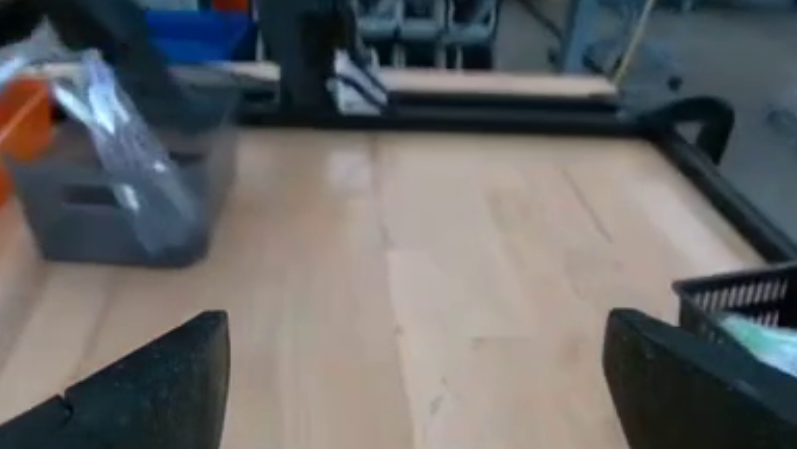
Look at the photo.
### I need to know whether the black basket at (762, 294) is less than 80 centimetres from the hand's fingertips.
yep

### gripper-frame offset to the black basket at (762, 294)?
24.8 centimetres right; 13.4 centimetres down; 28.3 centimetres forward

